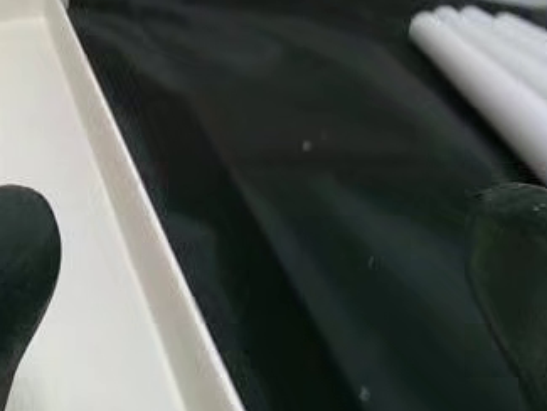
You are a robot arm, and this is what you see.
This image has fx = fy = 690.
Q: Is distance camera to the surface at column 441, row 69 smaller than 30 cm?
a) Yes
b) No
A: b
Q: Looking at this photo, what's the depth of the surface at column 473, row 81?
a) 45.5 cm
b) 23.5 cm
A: a
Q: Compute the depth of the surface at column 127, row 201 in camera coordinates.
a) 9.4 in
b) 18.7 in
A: a
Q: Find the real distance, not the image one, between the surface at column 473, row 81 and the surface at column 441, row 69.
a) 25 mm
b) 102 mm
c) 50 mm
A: c
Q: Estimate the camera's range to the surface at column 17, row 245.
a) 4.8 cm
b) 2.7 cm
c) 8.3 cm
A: c
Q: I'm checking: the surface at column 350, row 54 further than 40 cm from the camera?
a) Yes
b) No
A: a
